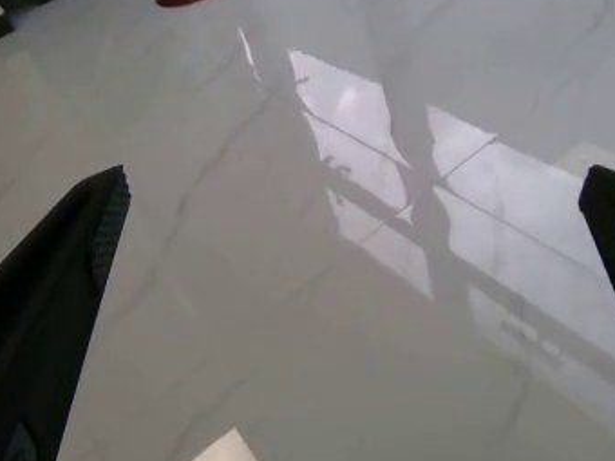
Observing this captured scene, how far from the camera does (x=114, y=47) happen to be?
216.0cm

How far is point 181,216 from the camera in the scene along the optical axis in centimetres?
135.6

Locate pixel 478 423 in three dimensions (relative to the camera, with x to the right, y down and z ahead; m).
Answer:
(0.240, 0.272, 0.852)

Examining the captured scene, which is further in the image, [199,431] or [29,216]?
[29,216]

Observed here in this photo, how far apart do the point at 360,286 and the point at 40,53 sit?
1.923m

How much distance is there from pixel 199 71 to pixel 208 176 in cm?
55.2

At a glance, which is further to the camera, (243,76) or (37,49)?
(37,49)

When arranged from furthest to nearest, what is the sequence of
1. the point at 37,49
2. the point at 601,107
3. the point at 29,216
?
the point at 37,49 → the point at 29,216 → the point at 601,107

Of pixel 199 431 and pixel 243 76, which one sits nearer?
pixel 199 431

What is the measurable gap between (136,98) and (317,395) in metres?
1.228

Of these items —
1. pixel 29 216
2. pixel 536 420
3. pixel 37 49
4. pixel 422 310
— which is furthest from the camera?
pixel 37 49

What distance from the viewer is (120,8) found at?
2.454 metres

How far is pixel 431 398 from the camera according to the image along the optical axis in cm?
89.7

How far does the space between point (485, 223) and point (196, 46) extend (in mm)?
1279

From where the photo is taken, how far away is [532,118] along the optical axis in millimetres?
1264

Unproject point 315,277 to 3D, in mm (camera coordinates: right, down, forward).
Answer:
(13, 87, 1119)

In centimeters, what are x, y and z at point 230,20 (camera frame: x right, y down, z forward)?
(-27.3, -73.6, 203.5)

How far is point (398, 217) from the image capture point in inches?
45.87

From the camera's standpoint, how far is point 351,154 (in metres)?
1.337

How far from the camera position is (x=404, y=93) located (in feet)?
4.776

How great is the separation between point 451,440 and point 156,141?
111.2 cm

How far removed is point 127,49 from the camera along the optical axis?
211.2 centimetres

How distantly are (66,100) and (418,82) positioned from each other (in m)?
1.197
